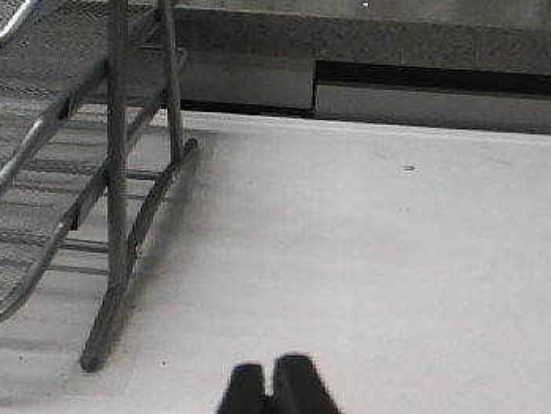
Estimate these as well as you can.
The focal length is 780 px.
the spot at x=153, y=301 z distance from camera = 45 cm
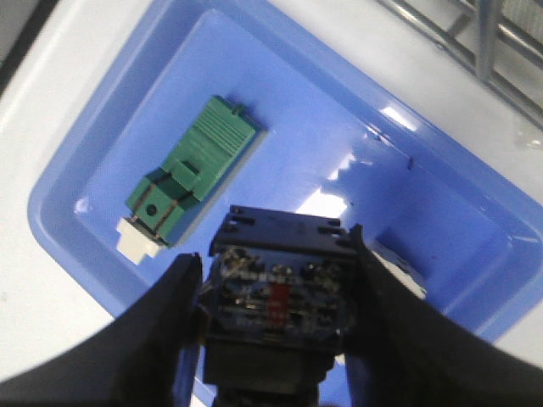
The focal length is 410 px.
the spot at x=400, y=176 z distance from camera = 29 cm
